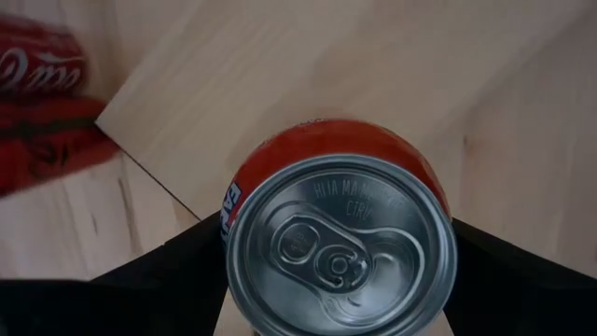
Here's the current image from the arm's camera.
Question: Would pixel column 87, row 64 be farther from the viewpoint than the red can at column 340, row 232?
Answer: Yes

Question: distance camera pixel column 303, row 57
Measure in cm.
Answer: 21.4

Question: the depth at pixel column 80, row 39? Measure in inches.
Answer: 10.4

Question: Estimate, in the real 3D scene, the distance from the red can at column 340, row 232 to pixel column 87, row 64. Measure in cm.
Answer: 30.3

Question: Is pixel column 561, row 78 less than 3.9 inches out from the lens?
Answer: No

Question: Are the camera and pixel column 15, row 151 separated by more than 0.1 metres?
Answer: Yes

